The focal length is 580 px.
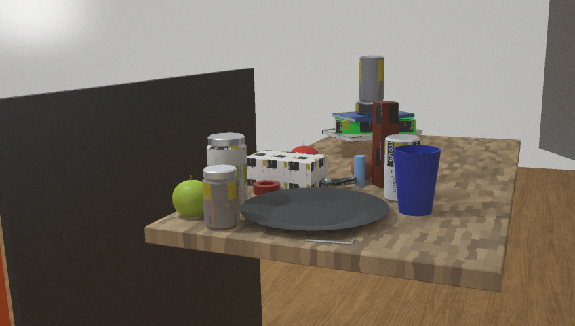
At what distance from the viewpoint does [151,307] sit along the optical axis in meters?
1.551

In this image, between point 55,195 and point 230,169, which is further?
point 55,195

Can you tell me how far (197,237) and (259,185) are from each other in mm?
255

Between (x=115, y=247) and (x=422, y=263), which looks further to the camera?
(x=115, y=247)

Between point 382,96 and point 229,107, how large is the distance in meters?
0.544

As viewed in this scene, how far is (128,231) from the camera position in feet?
4.722

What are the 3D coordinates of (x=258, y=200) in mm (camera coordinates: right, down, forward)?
(-54, 69, 1088)

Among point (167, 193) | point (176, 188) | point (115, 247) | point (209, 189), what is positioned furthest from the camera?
point (167, 193)

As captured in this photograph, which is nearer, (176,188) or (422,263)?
(422,263)

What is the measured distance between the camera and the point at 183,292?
169.3 cm

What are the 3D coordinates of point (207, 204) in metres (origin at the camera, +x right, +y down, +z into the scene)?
(-0.131, 0.068, 0.954)

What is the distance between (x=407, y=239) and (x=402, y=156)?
0.526 ft

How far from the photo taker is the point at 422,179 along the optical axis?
99.4 centimetres

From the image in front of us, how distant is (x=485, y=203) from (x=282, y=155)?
16.74 inches

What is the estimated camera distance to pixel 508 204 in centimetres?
107.2

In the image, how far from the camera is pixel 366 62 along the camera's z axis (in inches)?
60.70

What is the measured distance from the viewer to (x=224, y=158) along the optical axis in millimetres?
1039

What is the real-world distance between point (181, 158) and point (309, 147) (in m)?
0.483

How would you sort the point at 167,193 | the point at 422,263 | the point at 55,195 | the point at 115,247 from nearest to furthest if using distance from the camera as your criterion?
the point at 422,263 < the point at 55,195 < the point at 115,247 < the point at 167,193

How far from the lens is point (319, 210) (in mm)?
1049

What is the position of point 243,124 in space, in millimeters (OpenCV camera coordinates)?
(-152, -131, 1977)

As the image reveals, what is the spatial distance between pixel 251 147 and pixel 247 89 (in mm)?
208

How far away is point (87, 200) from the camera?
1.296 metres
